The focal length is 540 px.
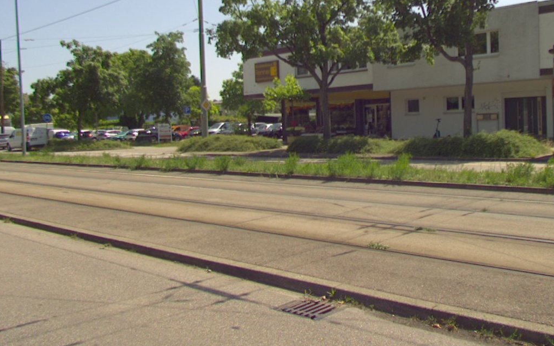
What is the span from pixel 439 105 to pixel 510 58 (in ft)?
19.2

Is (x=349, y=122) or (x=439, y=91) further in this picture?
(x=349, y=122)

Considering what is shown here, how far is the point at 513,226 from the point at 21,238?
724 centimetres

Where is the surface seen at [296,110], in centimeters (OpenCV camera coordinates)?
(151, -454, 4046)

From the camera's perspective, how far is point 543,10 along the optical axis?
84.0 ft

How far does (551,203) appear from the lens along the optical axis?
9.20m

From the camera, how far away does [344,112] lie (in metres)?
44.1

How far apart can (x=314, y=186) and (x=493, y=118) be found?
20109 mm

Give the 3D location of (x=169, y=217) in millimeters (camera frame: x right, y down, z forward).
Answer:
(-1834, 732, 9624)

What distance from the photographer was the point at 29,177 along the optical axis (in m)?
19.5

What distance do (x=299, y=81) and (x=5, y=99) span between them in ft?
125

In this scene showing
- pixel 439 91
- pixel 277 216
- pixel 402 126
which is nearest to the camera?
pixel 277 216

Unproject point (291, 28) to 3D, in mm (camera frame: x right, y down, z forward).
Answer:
(785, -7188, 27333)

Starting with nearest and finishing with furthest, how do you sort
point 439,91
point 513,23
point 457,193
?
1. point 457,193
2. point 513,23
3. point 439,91

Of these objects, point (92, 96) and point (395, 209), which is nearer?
point (395, 209)

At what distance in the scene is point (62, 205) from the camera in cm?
1170

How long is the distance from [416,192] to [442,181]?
0.90m

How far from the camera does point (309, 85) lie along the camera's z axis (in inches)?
1451

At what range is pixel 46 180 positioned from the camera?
59.6 feet

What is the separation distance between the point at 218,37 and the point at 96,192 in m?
13.6

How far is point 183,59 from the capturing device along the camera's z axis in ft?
158

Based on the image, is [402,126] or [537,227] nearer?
[537,227]

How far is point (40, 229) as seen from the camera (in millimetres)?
9298
